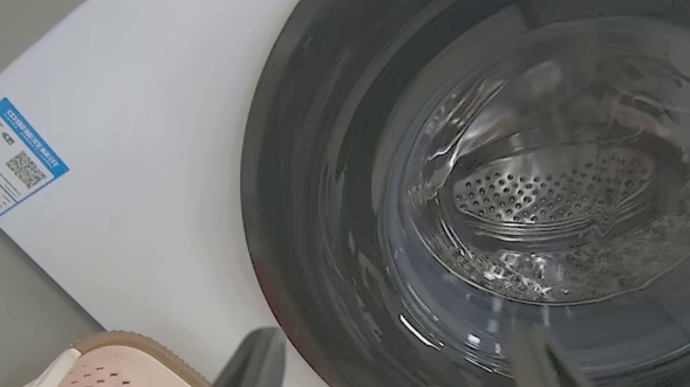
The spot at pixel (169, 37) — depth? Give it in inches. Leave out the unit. 16.3
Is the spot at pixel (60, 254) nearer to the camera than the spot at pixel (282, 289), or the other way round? spot at pixel (282, 289)
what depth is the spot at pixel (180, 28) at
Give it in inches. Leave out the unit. 16.1
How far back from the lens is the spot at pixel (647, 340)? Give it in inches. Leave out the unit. 17.7
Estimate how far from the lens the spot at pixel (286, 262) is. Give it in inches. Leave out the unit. 17.9
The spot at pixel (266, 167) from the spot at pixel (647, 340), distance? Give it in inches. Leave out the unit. 13.4
